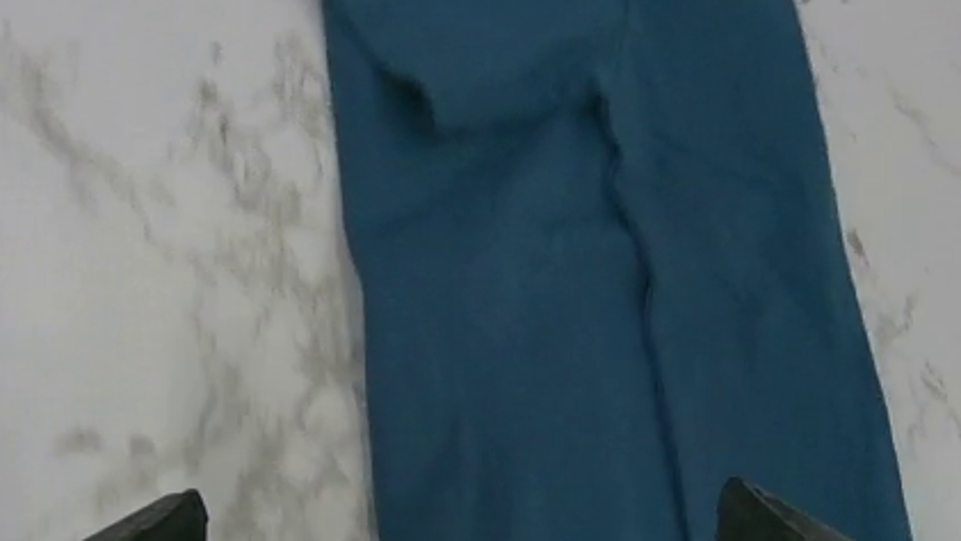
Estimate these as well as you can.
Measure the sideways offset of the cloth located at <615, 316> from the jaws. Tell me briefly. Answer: Approximately 6 cm to the right.
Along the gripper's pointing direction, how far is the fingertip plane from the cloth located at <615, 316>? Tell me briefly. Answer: About 18 cm.
